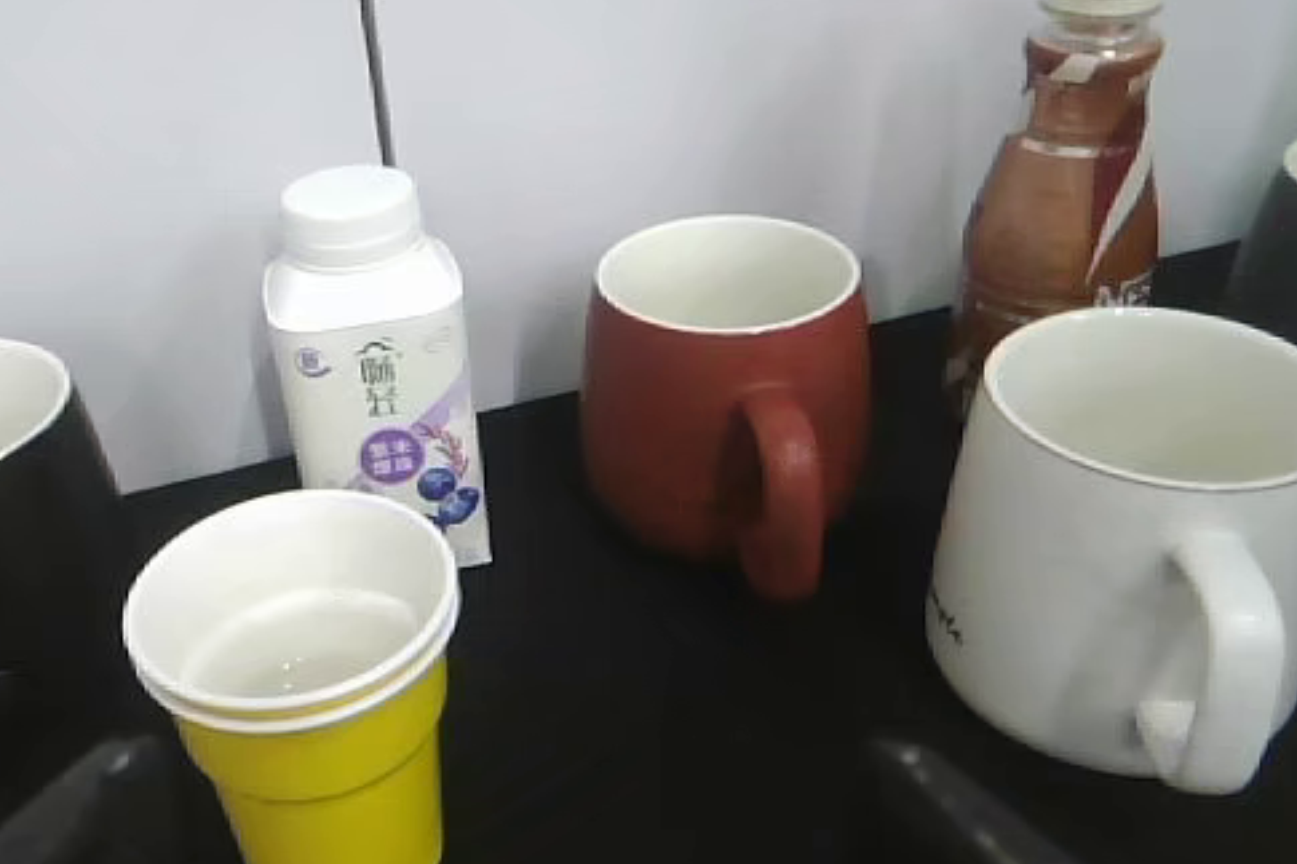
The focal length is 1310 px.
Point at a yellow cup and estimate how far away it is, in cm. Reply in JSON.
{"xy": [290, 624], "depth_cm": 30.3}
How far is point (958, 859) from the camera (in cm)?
8.4
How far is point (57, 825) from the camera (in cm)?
8.6
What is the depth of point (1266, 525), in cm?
27.7
